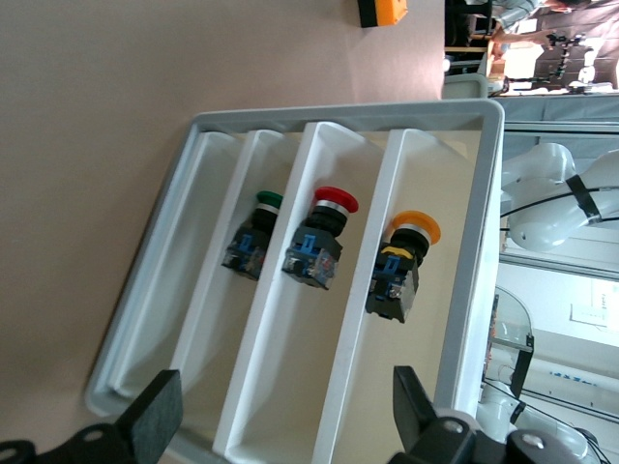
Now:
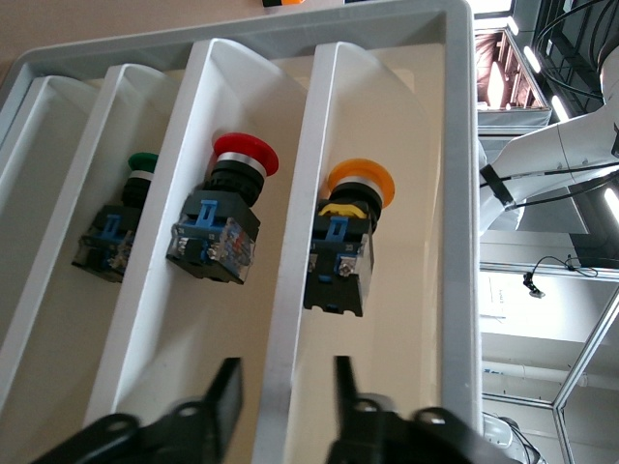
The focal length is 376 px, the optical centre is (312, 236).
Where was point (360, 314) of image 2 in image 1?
[402, 321]
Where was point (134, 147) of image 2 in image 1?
[261, 184]
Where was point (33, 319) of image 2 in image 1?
[202, 297]
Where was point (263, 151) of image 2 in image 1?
[347, 200]
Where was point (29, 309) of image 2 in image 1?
[200, 291]
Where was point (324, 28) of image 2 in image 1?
[397, 118]
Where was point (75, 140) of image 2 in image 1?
[223, 176]
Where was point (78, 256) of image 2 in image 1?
[225, 260]
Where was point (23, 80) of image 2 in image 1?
[193, 135]
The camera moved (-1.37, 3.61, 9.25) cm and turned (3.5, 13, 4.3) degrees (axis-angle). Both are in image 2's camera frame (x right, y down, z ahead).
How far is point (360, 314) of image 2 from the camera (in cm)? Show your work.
In image 1: (402, 321)
Lens distortion: small
Corrected for the turn = (402, 321) rotated by (-3.5, -13, -4.3) degrees = (323, 339)
Parallax in x = 323 − 360 = -37 px
Pixels from centre = 323 − 312 = 11 px
Depth = (focal length × move right − pixels from centre × move ahead) / parallax = (376 × (-1.37) − 11 × 9.25) / (-37) = (-515.12 − 101.75) / (-37) = -616.87 / (-37) = 16.7 cm
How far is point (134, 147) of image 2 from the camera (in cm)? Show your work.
In image 1: (261, 184)
Lens distortion: small
Corrected for the turn = (261, 184) rotated by (-3.5, -13, -4.3) degrees = (167, 212)
Parallax in y = 212 − 147 = 65 px
Pixels from centre = 212 − 236 = -24 px
Depth = (focal length × move down − pixels from centre × move ahead) / parallax = (376 × 3.61 − (-24) × 9.25) / 65 = (1357.36 − (-222)) / 65 = 1579.36 / 65 = 24.3 cm
